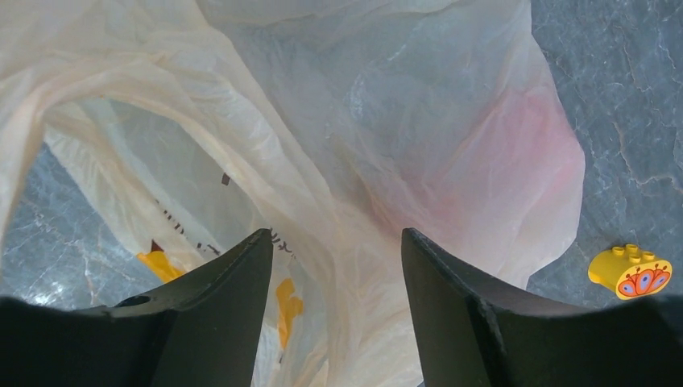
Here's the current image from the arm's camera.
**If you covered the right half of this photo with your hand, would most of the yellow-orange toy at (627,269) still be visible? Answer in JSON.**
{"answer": "no"}

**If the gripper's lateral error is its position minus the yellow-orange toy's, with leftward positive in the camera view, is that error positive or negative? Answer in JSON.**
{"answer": "positive"}

